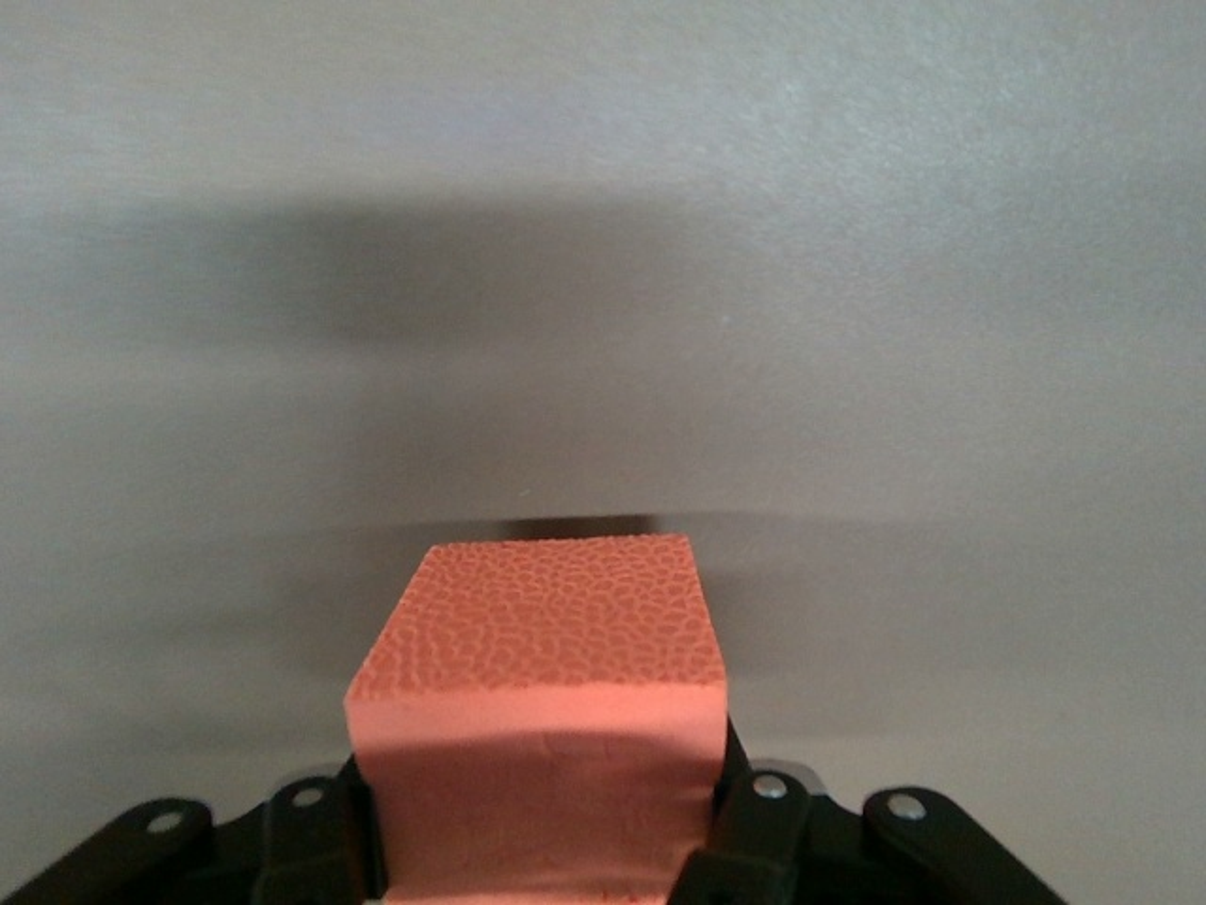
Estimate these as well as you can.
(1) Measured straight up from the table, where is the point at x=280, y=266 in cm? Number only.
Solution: 0.0
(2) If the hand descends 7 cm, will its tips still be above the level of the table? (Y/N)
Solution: N
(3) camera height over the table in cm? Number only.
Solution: 16.9
